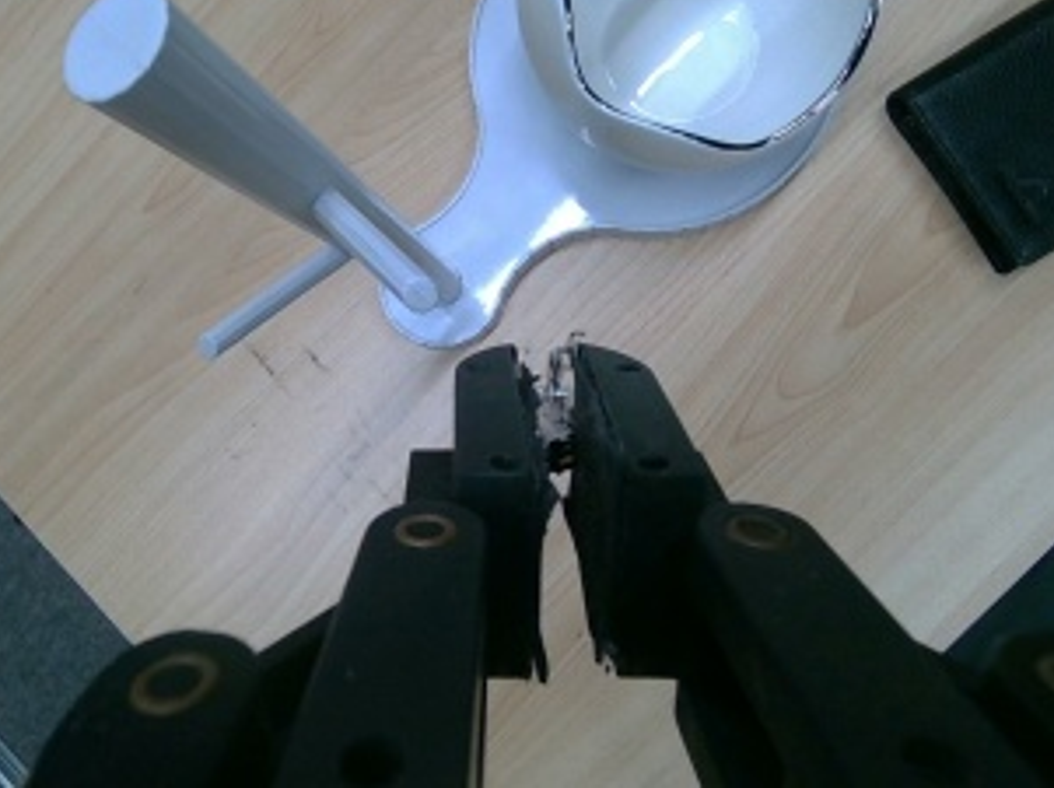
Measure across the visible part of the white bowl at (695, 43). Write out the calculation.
Real size: about 12.1 cm
Edge pixels: (530, 57), (859, 57)
Size in the image = 859 - 530 = 329 px
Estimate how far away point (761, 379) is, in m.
0.345
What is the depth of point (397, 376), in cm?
36.6
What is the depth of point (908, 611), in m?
0.334
